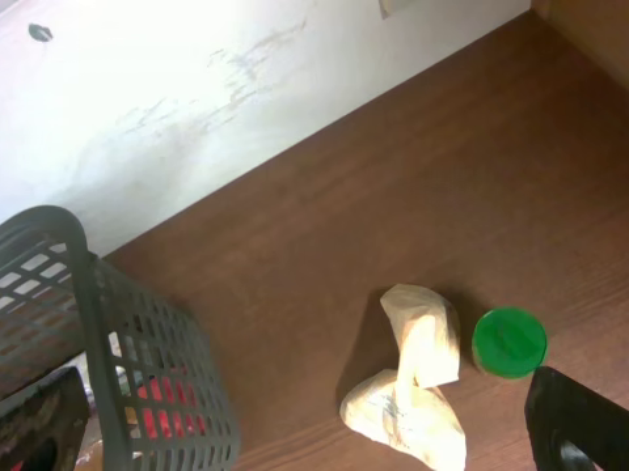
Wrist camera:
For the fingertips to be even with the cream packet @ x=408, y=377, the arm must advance 265 mm.
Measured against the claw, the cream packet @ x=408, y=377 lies right.
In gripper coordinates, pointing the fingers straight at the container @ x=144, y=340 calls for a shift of 161 mm to the left and 192 mm down.
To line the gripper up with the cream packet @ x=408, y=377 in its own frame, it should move 99 mm to the right and 245 mm down.
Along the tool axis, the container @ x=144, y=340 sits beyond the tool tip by 255 mm.
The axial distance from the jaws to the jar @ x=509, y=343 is 257 mm.
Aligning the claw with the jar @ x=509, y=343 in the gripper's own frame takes 189 mm to the right and 194 mm down.
